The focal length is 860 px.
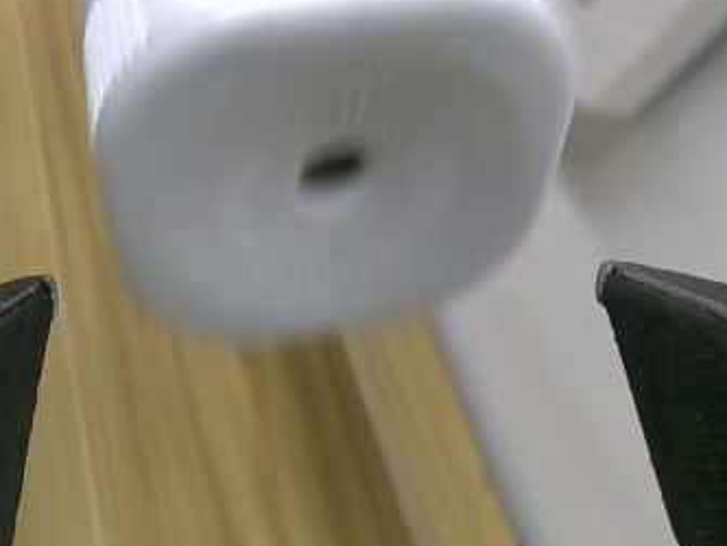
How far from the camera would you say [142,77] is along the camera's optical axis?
0.258 ft

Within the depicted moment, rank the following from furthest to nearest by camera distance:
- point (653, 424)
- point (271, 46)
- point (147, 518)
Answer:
point (147, 518) > point (653, 424) > point (271, 46)

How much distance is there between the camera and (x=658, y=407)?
0.10 metres

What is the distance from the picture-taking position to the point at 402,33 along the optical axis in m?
0.08

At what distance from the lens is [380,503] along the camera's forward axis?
41.5cm

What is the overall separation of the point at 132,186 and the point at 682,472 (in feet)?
0.21

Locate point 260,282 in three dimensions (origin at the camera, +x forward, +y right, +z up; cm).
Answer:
(10.7, -1.3, -0.1)

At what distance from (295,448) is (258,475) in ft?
0.08

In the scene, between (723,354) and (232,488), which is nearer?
(723,354)

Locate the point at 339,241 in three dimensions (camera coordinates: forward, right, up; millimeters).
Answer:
(107, -3, 4)

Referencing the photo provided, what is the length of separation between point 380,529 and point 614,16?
0.806ft

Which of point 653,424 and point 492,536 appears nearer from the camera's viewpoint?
point 653,424

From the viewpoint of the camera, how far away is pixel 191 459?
38.3cm

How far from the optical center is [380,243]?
0.360 ft

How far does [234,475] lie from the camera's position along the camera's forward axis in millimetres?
388

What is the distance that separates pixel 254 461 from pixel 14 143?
209 mm

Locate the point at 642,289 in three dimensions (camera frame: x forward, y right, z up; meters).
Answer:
(0.100, 0.031, -0.002)

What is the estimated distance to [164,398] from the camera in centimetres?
39.3

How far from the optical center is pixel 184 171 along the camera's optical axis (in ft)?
0.29

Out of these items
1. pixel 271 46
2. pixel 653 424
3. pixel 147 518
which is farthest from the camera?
pixel 147 518

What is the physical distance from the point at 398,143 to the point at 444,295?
1.12 inches

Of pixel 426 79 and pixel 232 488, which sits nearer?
pixel 426 79
